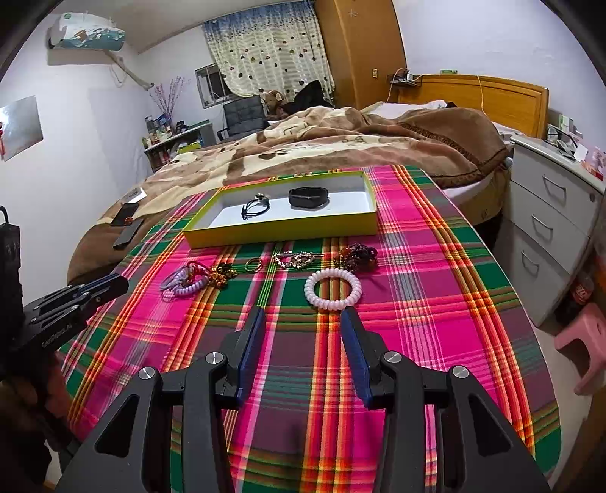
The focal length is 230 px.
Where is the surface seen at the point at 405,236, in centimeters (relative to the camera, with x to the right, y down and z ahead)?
(12.9, -2.1, 26.7)

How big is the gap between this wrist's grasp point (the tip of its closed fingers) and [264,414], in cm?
8.4

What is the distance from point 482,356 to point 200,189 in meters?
0.87

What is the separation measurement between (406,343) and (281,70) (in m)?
2.87

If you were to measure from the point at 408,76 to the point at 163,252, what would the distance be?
2084 millimetres

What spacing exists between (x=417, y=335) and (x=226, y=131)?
2770mm

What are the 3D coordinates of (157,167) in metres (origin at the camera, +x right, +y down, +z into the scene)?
(-1.644, -0.988, 2.168)

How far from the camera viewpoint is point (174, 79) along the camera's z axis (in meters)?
1.88

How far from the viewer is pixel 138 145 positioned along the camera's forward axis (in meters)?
1.87

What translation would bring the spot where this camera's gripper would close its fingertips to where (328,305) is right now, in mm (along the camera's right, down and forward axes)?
(23, 9, 74)

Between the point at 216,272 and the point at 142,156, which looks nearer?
the point at 216,272

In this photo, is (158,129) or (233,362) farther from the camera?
(158,129)

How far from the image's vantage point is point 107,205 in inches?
56.75

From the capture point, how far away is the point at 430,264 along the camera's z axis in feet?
0.74

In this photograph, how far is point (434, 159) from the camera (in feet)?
2.04

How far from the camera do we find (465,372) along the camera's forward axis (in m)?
0.06

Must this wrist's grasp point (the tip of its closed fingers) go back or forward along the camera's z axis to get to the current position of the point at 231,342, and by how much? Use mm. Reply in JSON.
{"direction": "back", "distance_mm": 42}

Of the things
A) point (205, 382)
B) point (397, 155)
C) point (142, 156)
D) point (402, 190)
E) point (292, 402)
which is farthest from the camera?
point (142, 156)

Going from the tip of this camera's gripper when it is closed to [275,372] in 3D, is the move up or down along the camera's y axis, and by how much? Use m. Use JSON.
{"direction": "down", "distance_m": 0.056}

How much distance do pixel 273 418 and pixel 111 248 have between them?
73.4cm

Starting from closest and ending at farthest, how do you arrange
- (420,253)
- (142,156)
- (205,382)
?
(205,382) → (420,253) → (142,156)

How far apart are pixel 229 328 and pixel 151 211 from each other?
28.97 inches

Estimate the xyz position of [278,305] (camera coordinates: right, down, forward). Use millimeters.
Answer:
(-23, 50, 222)

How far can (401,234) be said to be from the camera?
0.899 ft

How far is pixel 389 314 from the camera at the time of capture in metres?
0.19

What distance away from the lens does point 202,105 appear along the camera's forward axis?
7.144 feet

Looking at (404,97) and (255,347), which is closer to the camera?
(255,347)
